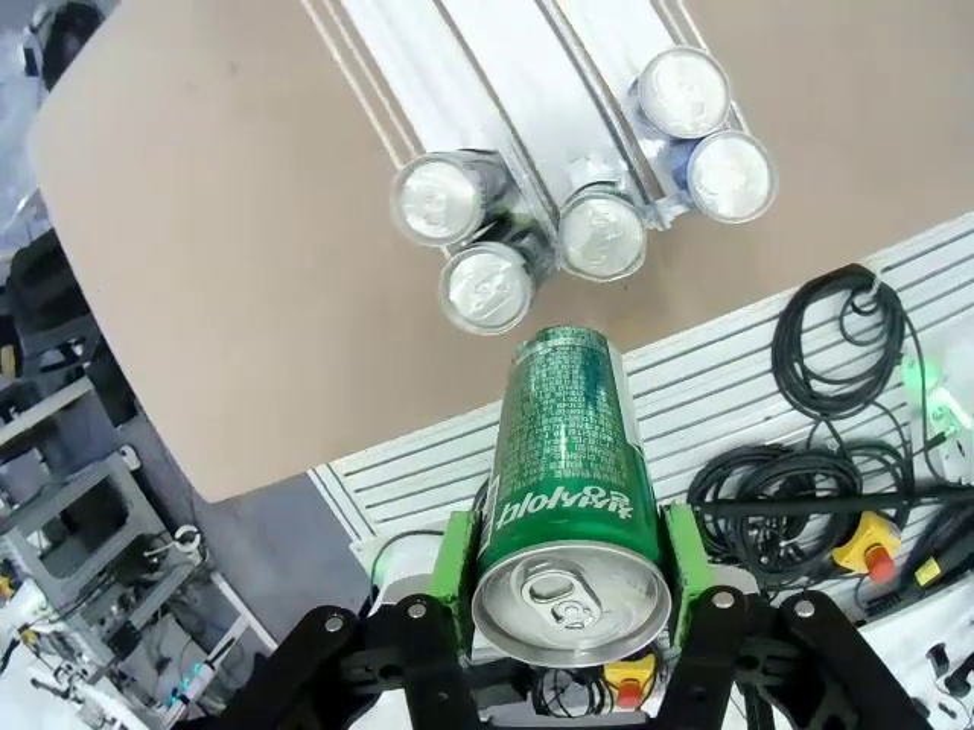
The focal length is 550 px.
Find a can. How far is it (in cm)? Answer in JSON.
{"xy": [569, 593], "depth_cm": 11.7}
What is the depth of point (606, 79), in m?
0.38
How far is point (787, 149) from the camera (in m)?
0.37
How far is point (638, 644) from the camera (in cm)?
12.3
